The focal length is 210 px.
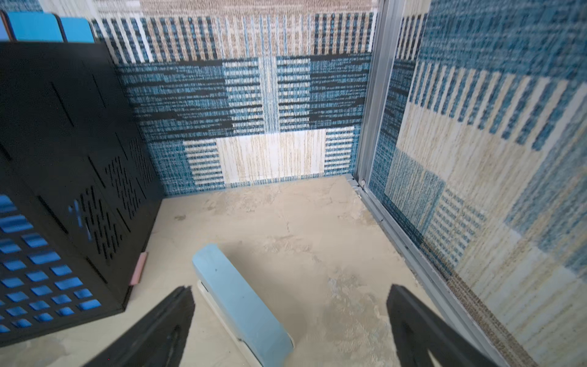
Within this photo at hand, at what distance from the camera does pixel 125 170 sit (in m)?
0.336

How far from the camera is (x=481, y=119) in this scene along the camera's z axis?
25.7 centimetres

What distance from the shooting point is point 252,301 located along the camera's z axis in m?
0.222

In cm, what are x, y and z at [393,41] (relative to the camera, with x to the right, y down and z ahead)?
(19.5, -25.0, 39.1)

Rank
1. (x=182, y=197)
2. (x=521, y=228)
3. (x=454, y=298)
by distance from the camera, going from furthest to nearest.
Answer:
(x=182, y=197) → (x=454, y=298) → (x=521, y=228)

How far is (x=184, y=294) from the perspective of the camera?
0.089 m

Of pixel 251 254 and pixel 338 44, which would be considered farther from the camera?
pixel 338 44

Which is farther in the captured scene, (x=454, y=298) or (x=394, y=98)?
(x=394, y=98)

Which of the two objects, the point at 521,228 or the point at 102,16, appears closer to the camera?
the point at 521,228

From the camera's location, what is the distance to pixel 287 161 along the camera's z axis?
1.684 ft

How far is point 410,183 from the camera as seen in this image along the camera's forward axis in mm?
398

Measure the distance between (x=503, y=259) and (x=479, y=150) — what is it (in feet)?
0.420

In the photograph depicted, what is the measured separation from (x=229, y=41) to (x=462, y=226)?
18.90 inches

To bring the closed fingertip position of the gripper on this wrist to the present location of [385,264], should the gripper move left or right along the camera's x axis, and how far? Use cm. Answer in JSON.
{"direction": "right", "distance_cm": 14.8}

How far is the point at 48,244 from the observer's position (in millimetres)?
205

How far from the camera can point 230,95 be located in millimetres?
425

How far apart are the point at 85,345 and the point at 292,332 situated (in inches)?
9.60

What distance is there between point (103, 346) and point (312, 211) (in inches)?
13.57

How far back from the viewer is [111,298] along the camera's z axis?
257 millimetres

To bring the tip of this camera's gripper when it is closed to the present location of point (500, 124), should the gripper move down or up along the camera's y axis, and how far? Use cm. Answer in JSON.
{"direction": "up", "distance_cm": 11.2}

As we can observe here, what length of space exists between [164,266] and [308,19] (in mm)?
474

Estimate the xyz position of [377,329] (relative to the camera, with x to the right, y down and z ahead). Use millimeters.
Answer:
(106, 166, 248)

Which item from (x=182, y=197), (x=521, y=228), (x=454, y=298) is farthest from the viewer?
(x=182, y=197)

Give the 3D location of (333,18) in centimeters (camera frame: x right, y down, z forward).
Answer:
(8.1, -28.9, 38.9)

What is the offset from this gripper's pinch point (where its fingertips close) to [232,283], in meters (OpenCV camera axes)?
(-0.066, 0.057, 0.138)

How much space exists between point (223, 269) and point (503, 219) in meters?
0.338

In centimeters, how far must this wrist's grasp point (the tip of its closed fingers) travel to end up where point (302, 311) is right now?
20.3
